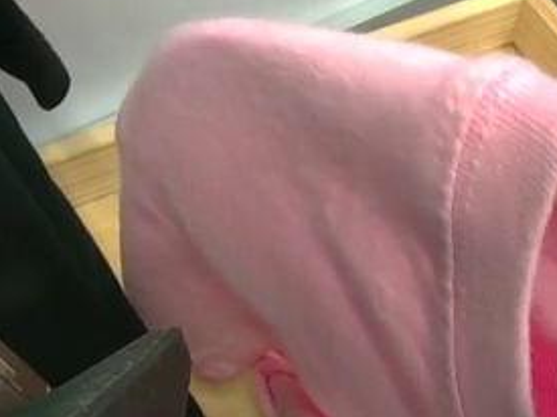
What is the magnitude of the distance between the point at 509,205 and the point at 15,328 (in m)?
0.21

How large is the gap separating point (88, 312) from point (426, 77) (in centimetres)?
21.6

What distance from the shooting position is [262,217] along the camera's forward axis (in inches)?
7.12

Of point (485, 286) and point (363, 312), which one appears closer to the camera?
point (485, 286)

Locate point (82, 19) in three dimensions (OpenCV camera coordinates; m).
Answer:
(-0.122, -0.118, 0.529)

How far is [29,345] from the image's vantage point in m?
0.28

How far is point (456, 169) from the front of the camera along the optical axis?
12.7 cm

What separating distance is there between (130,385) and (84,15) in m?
0.45

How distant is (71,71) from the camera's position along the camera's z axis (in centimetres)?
55.3

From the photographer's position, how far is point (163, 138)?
7.59 inches

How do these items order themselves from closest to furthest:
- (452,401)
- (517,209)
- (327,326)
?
1. (517,209)
2. (452,401)
3. (327,326)

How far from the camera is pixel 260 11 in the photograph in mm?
606

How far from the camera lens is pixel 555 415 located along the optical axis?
149 mm

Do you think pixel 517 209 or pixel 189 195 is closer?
pixel 517 209

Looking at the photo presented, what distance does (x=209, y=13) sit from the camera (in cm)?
58.0

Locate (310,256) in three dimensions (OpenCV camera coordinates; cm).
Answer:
(0.7, 1.1, 17.4)

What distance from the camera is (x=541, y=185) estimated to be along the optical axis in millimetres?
117

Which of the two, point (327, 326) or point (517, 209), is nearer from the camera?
point (517, 209)

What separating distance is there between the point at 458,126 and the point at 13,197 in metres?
0.20

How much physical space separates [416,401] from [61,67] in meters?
0.26

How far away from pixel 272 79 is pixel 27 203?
165 millimetres

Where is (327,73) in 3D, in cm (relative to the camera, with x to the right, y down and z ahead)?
(0.9, -2.4, 14.7)

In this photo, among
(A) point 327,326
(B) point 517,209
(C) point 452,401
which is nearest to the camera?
(B) point 517,209
